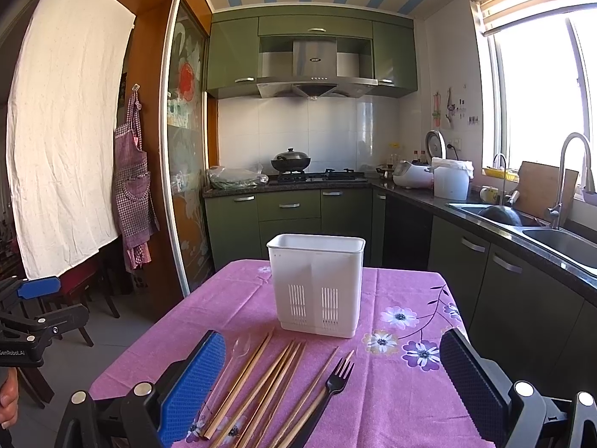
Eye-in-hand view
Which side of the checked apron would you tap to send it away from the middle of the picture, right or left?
right

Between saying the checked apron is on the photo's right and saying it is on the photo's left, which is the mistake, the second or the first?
the first

